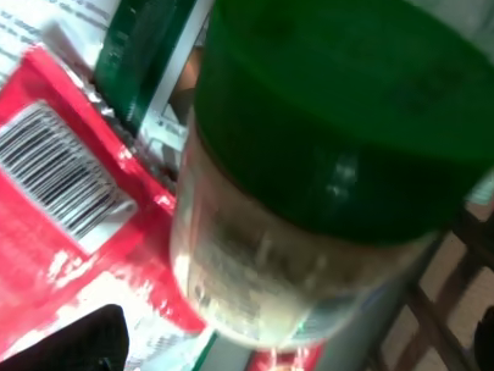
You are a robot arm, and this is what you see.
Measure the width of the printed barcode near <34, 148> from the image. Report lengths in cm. 2.1 centimetres
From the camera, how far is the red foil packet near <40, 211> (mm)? 117 millimetres
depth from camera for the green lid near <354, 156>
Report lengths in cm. 6.3 centimetres
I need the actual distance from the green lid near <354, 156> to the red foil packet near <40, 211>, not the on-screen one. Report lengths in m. 0.102 metres
